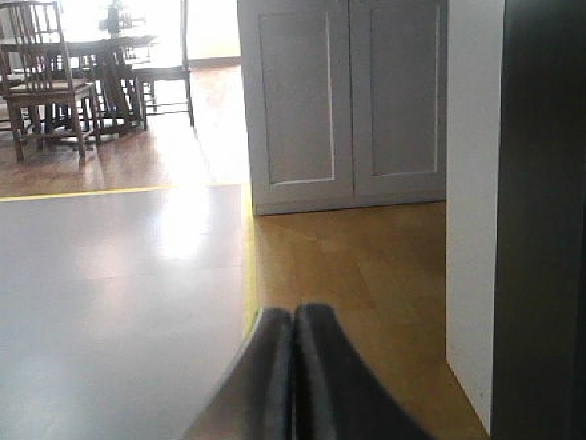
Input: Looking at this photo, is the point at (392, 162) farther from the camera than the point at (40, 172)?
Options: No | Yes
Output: No
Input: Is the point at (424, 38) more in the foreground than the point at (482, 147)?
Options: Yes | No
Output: No
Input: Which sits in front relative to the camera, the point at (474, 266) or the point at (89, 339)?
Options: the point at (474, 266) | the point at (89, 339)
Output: the point at (474, 266)
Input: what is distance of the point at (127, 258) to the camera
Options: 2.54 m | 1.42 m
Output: 2.54 m
